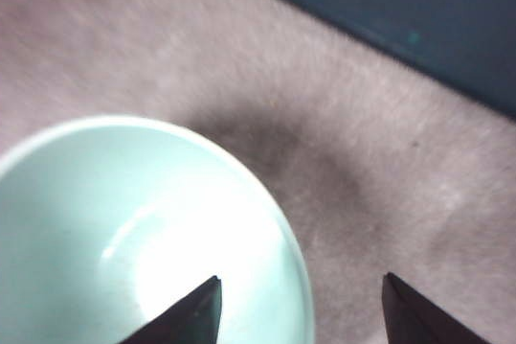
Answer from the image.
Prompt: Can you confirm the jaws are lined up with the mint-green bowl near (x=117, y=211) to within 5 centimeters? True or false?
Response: False.

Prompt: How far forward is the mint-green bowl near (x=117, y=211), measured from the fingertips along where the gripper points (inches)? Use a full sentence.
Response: The remaining forward travel before the fingers are even with the mint-green bowl near (x=117, y=211) is 1.9 inches.

